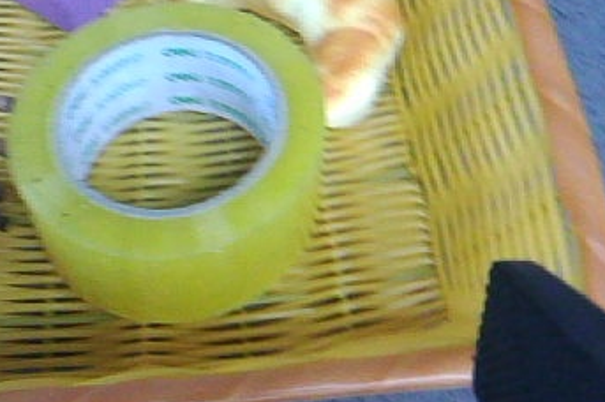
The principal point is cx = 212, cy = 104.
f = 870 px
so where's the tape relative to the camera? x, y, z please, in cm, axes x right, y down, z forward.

[-1.1, 4.9, 26.7]

